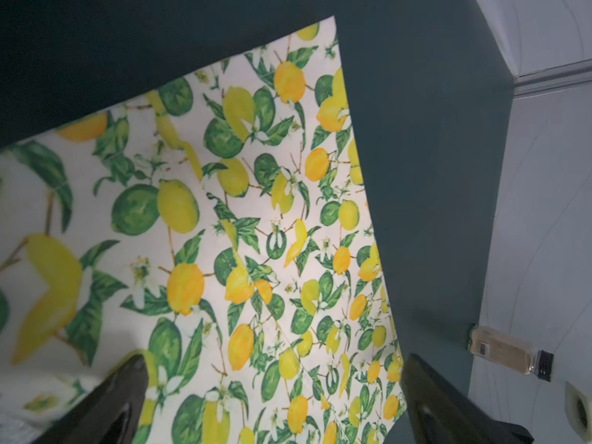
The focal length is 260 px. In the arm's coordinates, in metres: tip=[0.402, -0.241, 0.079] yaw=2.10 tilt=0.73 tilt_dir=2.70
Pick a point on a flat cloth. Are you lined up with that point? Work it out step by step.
Flat cloth: pixel (227, 225)
Going straight down, the gripper lands at: (211, 322)
Gap right in the image ≈ 0.011 m
Gap up in the image ≈ 0.047 m
Image right, in the arm's axes = (cos(yaw), sin(yaw)) = (cos(2.10), sin(2.10)) = (-0.505, 0.863)
Image up, in the arm's axes = (-sin(yaw), cos(yaw)) = (-0.863, -0.505)
Move = gap right · image right + gap up · image up = 0.011 · (-0.505, 0.863) + 0.047 · (-0.863, -0.505) = (-0.046, -0.014) m
New position = tip + move = (0.402, -0.241) + (-0.046, -0.014) = (0.356, -0.255) m
Length of the move = √((-0.046)² + (-0.014)²) = 0.048 m
Lined up (within 0.02 m)? 0.048 ≥ 0.02, so no
